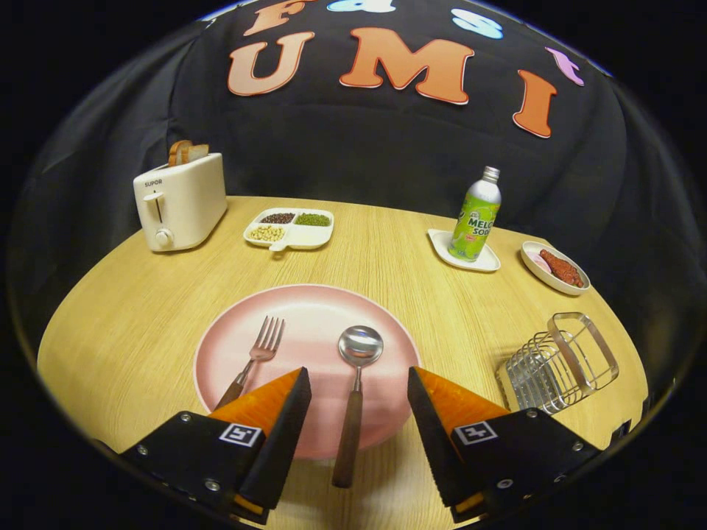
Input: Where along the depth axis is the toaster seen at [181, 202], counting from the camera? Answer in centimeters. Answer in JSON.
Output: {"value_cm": 29.3}
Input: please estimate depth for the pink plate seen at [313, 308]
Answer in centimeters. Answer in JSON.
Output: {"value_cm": 26.8}
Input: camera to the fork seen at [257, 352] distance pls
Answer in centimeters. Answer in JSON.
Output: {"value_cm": 20.6}
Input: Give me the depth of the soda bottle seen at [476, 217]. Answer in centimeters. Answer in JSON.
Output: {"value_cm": 35.4}
